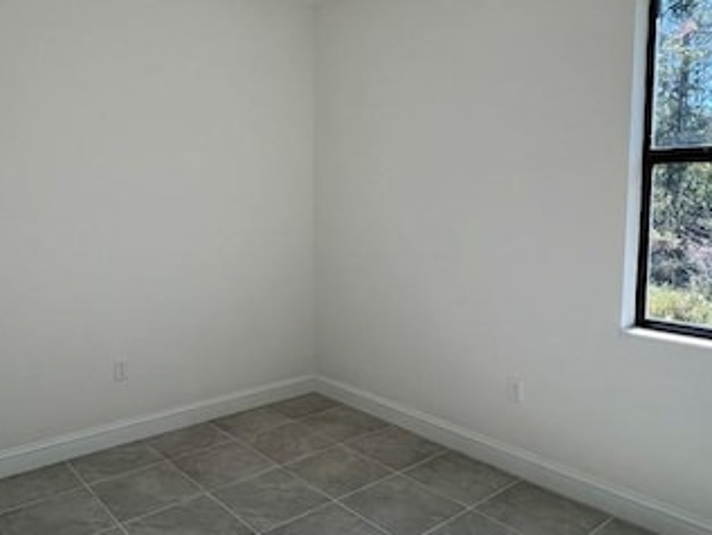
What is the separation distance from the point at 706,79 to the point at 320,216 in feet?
7.69

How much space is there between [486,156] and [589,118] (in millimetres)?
538

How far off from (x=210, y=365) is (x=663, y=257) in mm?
2559

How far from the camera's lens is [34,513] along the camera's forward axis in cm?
255

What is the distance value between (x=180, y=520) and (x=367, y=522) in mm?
835

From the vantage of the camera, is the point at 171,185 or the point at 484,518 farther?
the point at 171,185

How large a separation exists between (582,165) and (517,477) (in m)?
1.58

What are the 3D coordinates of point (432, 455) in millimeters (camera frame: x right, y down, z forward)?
(396, 1033, 3324)

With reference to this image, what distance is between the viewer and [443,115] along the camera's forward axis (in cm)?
326

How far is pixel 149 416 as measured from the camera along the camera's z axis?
3.38 meters

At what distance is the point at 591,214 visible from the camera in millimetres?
2741

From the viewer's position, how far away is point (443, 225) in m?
3.34

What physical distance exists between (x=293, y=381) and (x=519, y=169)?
2.16m

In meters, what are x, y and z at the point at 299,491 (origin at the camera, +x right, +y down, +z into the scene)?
(-0.30, 1.09, 2.88)

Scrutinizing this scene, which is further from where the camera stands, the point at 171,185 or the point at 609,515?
the point at 171,185

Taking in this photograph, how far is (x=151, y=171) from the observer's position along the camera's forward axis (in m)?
3.24

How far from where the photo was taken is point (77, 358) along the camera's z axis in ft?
10.0

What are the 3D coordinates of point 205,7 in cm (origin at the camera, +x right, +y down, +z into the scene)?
(-93, -157, 337)

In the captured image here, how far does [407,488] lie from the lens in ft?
9.64

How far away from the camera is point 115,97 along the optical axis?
305cm
